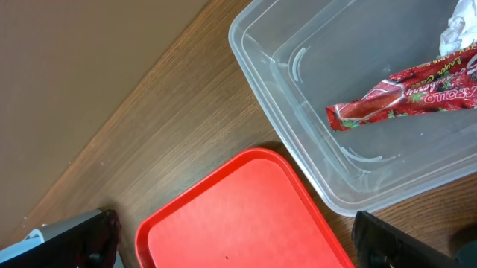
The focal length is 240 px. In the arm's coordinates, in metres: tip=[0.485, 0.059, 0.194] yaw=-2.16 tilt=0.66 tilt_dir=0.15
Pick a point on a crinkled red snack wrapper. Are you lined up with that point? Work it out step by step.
Crinkled red snack wrapper: at (406, 94)
Going straight down, the gripper lands at: (319, 171)
Gap right in the image ≈ 0.081 m
Gap up in the image ≈ 0.077 m
Image right, in the arm's axes = (cos(yaw), sin(yaw)) = (cos(-2.16), sin(-2.16)) = (-0.556, -0.831)
Image up, in the arm's axes = (-sin(yaw), cos(yaw)) = (0.831, -0.556)
Move = gap right * image right + gap up * image up = 0.081 * (-0.556, -0.831) + 0.077 * (0.831, -0.556) = (0.019, -0.110) m
Goal = tip + move = (0.485, 0.059) + (0.019, -0.110) = (0.504, -0.051) m
Length of the move = sqrt(0.019^2 + (-0.110)^2) = 0.112 m
Lined up (within 0.02 m)? 0.112 >= 0.02, so no
